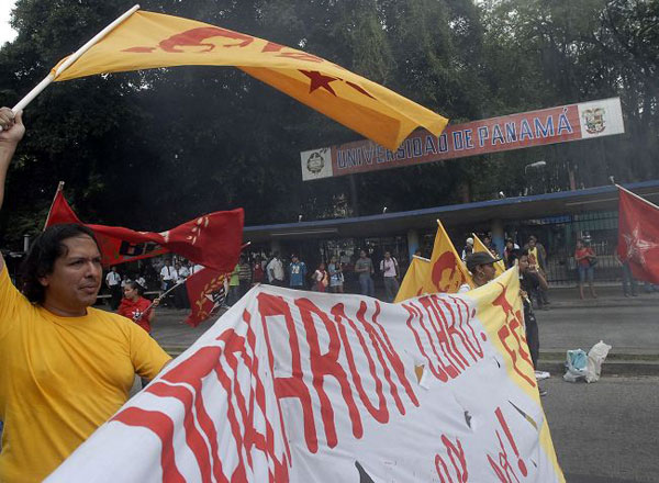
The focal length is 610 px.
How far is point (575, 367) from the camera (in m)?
7.262
